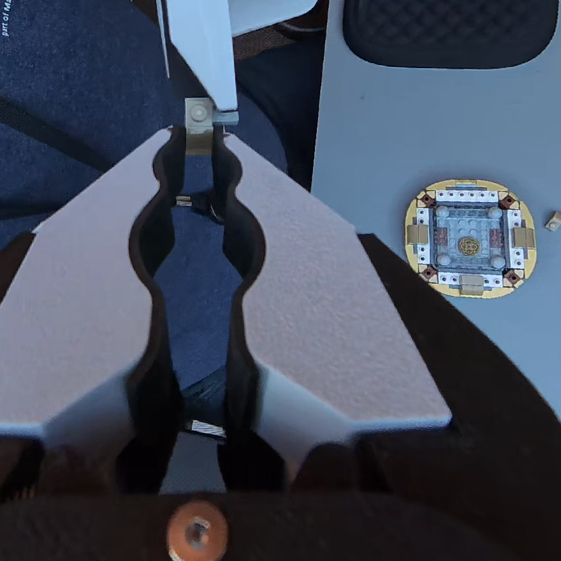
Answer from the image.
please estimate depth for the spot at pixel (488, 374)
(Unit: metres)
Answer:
I'd estimate 0.079 m.
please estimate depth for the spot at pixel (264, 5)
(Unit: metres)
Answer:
I'd estimate 0.169 m.
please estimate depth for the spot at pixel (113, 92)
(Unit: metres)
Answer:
I'd estimate 0.339 m.
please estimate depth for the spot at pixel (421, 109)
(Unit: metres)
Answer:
I'd estimate 0.486 m.
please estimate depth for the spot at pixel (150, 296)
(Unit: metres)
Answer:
I'd estimate 0.082 m.
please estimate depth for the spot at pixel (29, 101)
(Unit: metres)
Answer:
I'd estimate 0.292 m.
